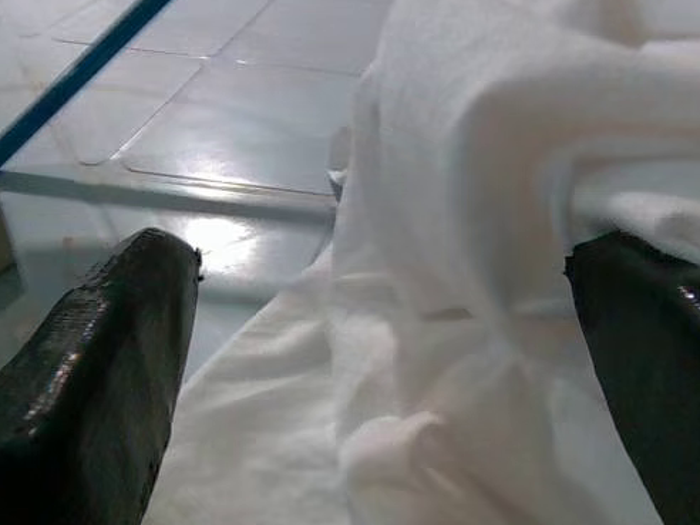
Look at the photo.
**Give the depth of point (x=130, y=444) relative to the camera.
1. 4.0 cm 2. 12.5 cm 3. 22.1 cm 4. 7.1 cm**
4.

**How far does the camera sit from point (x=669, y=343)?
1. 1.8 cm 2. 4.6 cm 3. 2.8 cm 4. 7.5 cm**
4.

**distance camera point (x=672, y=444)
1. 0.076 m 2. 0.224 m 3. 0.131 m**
1.

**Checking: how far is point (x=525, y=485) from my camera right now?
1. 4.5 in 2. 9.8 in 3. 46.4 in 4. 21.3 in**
1.

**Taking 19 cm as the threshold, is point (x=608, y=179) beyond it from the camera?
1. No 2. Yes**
1.

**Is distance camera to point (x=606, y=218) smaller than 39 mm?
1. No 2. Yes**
1.

